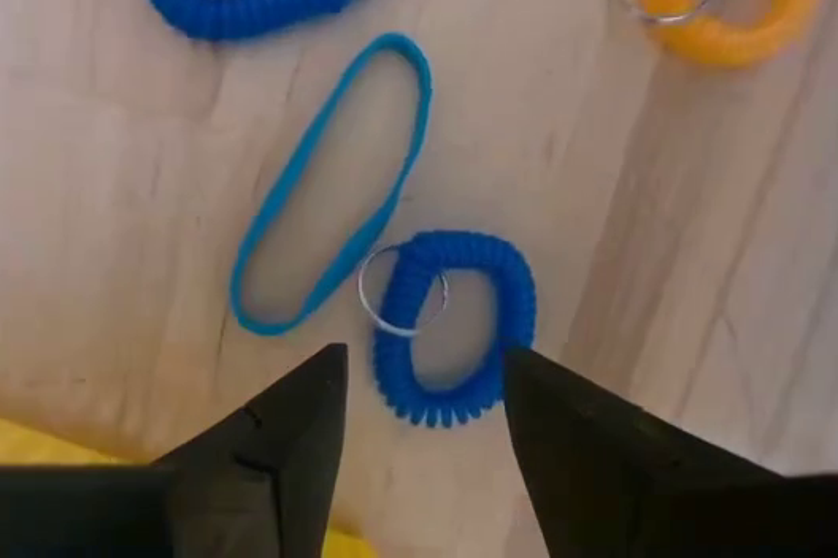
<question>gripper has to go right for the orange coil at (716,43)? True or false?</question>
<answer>true</answer>
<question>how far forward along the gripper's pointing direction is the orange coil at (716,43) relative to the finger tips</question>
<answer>The orange coil at (716,43): 5.6 centimetres.</answer>
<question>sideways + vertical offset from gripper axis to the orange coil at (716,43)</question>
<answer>The gripper should go 7.9 centimetres right and 6.6 centimetres up.</answer>
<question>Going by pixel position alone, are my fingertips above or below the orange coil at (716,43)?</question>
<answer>In the image, the fingertips are below the orange coil at (716,43).</answer>
